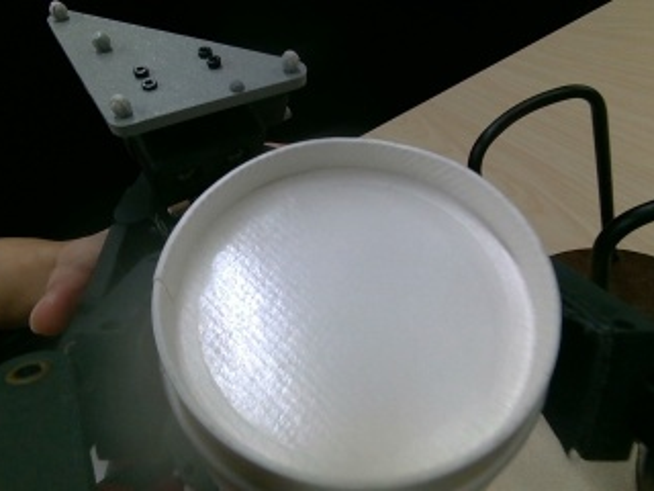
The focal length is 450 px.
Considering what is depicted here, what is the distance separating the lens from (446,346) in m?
0.07

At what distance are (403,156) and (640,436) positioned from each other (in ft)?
0.20

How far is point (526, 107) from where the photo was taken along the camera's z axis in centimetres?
21.0

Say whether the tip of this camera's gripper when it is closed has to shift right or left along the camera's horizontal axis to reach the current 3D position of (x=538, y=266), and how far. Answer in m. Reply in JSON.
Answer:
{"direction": "right", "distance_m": 0.032}

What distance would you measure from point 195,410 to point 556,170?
0.37 m

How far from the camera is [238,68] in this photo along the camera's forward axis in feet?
0.46

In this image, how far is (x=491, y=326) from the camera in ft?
0.24

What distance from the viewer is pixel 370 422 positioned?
64 millimetres

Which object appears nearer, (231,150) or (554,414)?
(554,414)

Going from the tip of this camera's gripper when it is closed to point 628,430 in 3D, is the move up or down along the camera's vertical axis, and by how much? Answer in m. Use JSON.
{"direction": "down", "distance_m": 0.024}

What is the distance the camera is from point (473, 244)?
0.08m

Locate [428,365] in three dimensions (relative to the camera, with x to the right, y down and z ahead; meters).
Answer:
(0.015, 0.018, 0.069)

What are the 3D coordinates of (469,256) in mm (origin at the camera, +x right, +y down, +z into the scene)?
(25, 2, 79)

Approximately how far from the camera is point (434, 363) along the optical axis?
69mm

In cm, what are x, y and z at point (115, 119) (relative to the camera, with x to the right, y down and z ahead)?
(-6.1, -3.6, 12.4)

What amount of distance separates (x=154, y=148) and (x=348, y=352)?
0.350 ft

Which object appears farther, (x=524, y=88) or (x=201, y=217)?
(x=524, y=88)

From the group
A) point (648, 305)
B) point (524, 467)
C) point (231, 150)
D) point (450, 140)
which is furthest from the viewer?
point (450, 140)

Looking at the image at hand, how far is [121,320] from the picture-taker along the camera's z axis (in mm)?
70

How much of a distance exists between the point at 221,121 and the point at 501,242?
0.344 feet

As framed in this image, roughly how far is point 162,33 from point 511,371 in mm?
145

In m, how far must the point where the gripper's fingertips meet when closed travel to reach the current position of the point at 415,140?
0.39

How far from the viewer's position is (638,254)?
10.56 inches

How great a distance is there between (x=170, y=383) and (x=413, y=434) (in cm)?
3.6

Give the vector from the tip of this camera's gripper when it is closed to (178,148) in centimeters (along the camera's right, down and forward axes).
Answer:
(-5.3, -3.9, 3.4)

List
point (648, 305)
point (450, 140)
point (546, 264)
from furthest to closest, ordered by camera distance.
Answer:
point (450, 140), point (648, 305), point (546, 264)

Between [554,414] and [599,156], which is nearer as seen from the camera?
[554,414]
